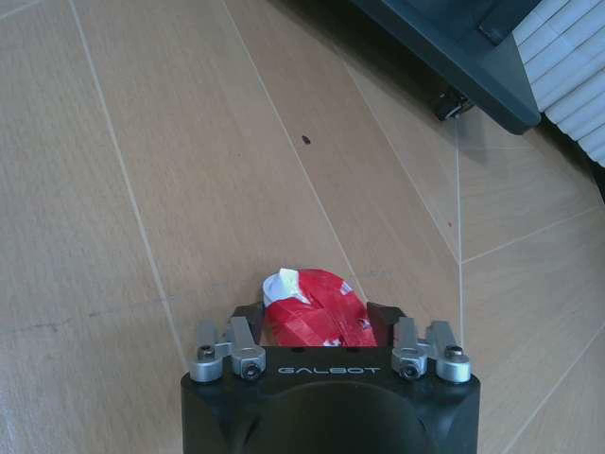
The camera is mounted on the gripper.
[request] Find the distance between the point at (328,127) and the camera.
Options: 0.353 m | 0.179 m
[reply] 0.353 m
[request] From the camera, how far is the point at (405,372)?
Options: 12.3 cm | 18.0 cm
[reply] 12.3 cm
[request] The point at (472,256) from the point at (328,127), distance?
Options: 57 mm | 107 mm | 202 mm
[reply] 202 mm
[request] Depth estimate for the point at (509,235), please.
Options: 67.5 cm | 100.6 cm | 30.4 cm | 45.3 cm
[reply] 45.3 cm
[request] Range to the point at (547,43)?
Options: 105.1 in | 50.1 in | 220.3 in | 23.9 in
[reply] 23.9 in
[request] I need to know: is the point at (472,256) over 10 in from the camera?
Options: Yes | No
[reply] Yes
